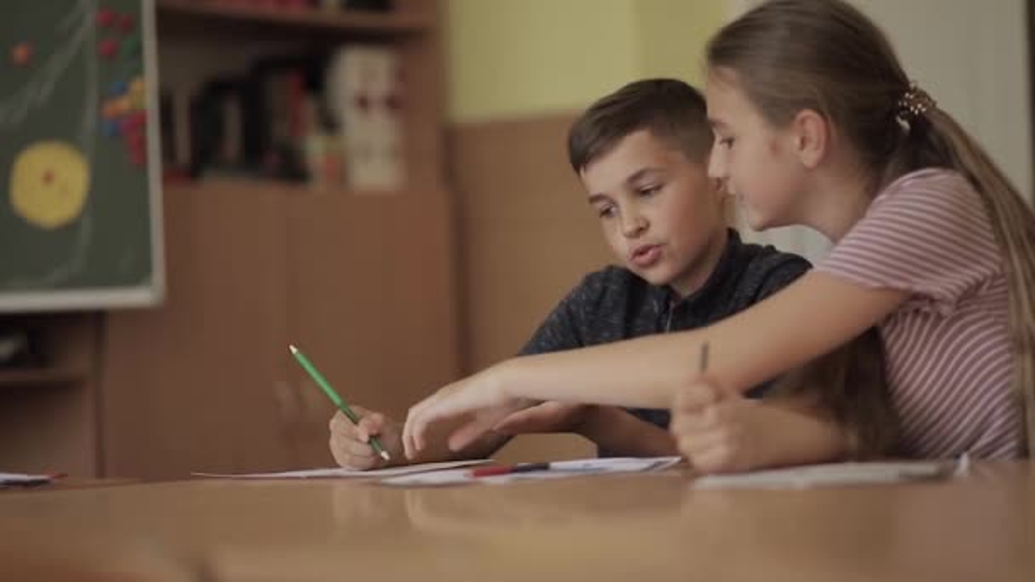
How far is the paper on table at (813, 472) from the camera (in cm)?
193.6
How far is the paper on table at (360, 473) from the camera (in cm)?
240.1
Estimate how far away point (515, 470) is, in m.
2.229
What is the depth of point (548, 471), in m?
2.181
